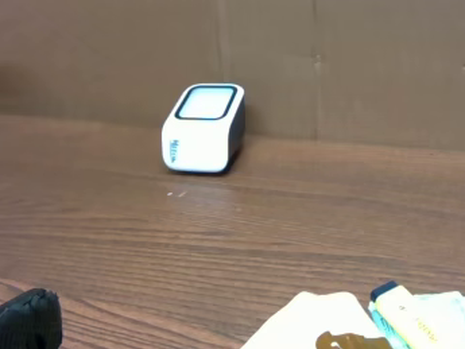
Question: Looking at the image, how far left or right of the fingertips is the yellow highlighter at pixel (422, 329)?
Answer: Right 3.7 inches

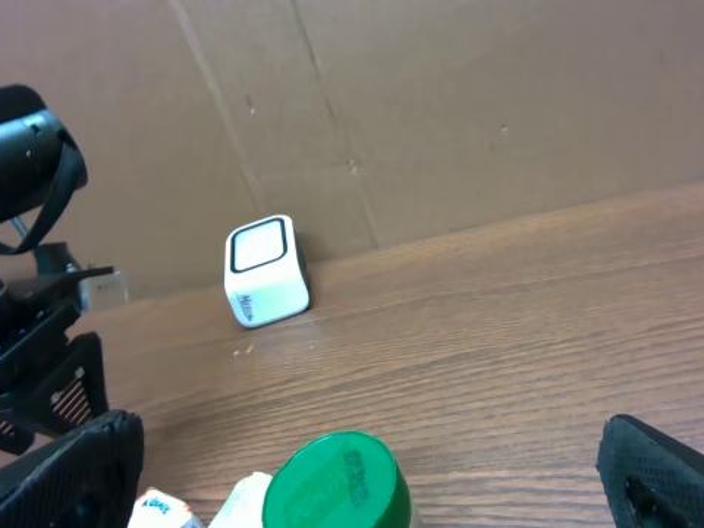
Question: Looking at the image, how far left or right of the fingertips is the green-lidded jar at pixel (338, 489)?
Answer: Left 0.7 inches

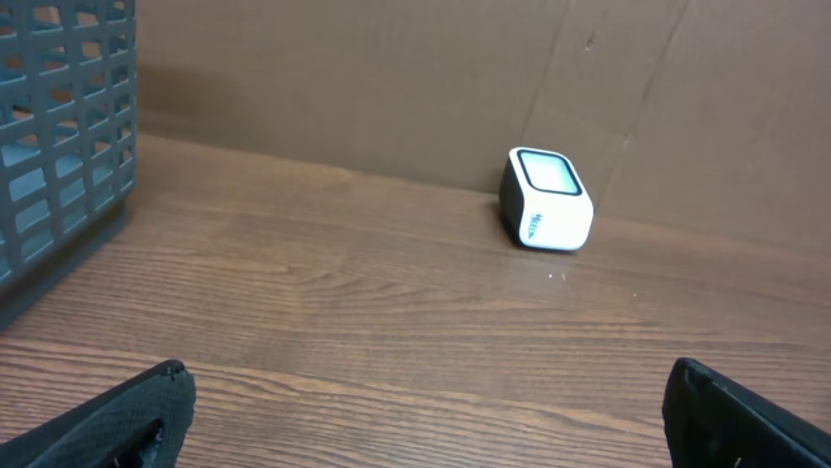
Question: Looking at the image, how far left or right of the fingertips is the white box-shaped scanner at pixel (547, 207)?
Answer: Right 5.8 inches

